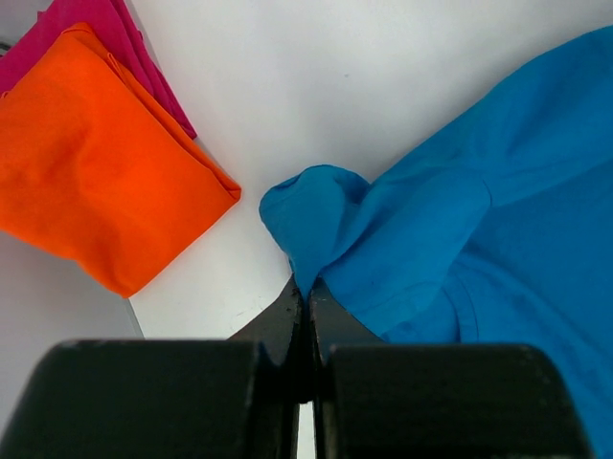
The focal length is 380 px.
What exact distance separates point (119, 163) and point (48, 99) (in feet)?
0.251

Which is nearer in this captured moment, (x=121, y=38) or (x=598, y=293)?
(x=598, y=293)

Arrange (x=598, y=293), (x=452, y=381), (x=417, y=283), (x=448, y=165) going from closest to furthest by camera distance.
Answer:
(x=452, y=381) < (x=417, y=283) < (x=448, y=165) < (x=598, y=293)

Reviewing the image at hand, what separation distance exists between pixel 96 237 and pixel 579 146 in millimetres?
416

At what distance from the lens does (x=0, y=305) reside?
13.54 inches

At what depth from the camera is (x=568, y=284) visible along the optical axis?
0.965ft

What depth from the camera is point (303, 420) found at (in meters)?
0.083

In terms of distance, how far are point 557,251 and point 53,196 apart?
432 mm

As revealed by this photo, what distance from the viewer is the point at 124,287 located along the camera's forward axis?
385mm

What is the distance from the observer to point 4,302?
0.347m

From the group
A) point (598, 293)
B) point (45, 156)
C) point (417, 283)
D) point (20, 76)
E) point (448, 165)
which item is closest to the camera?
point (417, 283)

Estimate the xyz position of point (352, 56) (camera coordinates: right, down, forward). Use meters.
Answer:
(0.038, -0.154, 0.326)

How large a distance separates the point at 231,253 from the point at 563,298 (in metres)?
0.294

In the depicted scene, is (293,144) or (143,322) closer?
(293,144)

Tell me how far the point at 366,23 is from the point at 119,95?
8.85 inches

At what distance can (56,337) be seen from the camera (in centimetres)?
37.6

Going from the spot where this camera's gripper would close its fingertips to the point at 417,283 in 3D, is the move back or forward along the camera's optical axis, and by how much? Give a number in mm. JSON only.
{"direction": "forward", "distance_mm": 54}

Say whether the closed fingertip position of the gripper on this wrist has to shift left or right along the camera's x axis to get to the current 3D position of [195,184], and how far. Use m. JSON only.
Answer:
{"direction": "left", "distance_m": 0.104}

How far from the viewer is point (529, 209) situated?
0.970 ft

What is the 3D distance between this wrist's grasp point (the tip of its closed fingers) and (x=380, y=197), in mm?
87

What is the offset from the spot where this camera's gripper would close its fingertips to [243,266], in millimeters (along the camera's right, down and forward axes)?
(-64, 16, 224)

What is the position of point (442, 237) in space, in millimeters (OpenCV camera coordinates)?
(76, 3, 212)

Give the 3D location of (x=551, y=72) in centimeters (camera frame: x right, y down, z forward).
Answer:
(16.9, -11.2, 26.0)

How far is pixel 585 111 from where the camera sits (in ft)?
0.840

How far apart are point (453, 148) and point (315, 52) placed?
162 mm

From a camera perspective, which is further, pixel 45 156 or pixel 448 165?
pixel 45 156

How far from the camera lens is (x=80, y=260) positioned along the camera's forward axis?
35.5cm
